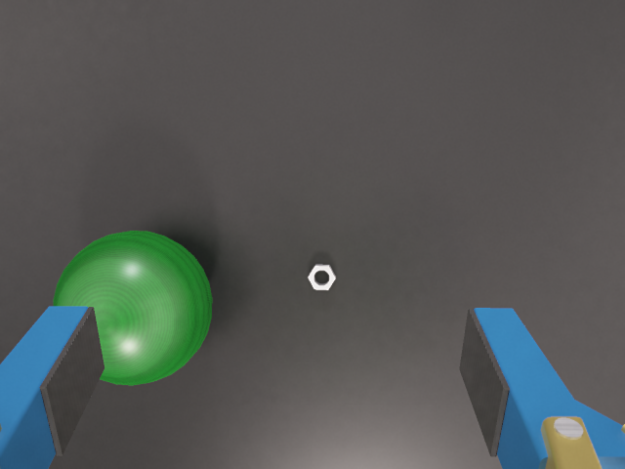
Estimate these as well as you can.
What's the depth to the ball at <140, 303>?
It's 0.194 m away.
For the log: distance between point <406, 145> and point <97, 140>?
Approximately 0.127 m.
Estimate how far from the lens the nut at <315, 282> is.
I'd estimate 0.240 m.
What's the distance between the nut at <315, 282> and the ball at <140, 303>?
I'd say 0.074 m.
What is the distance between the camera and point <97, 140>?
I'd estimate 0.245 m.
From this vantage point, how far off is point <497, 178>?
0.236 m.
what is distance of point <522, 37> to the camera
Roughly 0.231 m.
